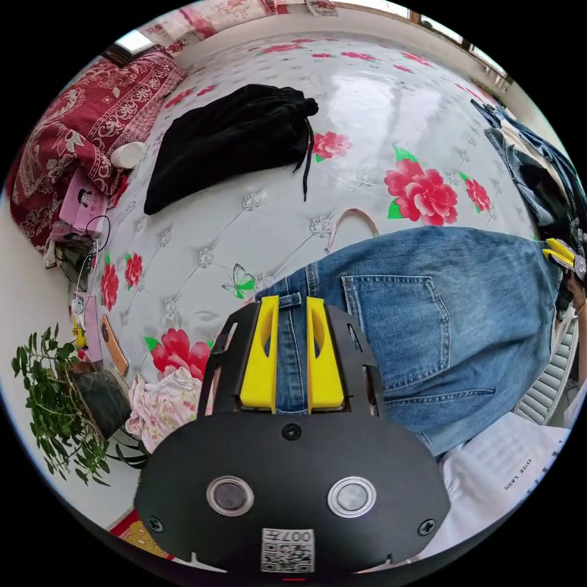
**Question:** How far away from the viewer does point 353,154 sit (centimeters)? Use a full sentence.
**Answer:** The distance between the lens and point 353,154 is 25.3 cm.

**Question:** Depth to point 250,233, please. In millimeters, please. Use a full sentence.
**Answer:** The camera is separated from point 250,233 by 285 mm.

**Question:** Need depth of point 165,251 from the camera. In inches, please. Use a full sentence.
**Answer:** Relative to the camera, point 165,251 sits at a depth of 12.4 in.

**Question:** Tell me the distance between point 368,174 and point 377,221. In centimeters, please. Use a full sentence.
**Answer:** The direct distance between point 368,174 and point 377,221 works out to 9.8 cm.

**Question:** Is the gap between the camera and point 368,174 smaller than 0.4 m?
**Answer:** yes

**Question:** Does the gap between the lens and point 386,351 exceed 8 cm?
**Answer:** yes

